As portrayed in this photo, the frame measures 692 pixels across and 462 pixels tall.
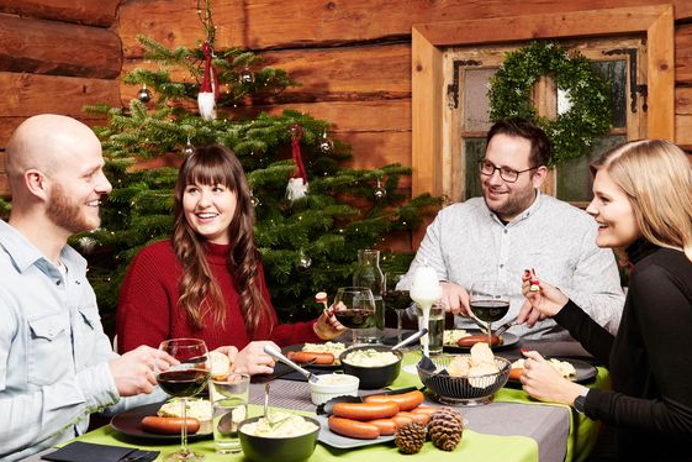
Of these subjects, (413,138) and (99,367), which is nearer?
(99,367)

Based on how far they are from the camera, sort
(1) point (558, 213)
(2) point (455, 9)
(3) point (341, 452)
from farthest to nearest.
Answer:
(2) point (455, 9)
(1) point (558, 213)
(3) point (341, 452)

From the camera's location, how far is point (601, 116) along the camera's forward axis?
407cm

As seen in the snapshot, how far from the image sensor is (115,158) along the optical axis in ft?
13.7

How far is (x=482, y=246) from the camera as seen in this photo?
11.9ft

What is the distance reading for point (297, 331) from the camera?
308 centimetres

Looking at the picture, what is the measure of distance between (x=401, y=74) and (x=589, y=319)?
2059mm

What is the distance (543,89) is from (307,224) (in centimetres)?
131

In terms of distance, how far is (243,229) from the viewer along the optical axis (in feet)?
10.3

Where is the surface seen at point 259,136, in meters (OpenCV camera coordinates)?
(-0.40, -0.44, 4.09)

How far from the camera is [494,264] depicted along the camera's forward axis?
359cm

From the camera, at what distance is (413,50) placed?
4.34 metres

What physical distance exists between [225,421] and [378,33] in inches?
119

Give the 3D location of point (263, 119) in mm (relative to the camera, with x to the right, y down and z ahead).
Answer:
(-394, -532, 4176)

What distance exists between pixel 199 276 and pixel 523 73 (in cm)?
200

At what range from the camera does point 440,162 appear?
440 centimetres

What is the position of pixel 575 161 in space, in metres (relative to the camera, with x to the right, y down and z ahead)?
(1.08, -0.33, 4.17)

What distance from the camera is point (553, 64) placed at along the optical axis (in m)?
4.10

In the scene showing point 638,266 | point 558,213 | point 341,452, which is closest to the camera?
point 341,452

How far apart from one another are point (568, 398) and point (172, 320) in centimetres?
135

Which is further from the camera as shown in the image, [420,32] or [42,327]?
[420,32]

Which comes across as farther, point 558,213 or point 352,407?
point 558,213

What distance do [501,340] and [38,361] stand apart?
4.71ft
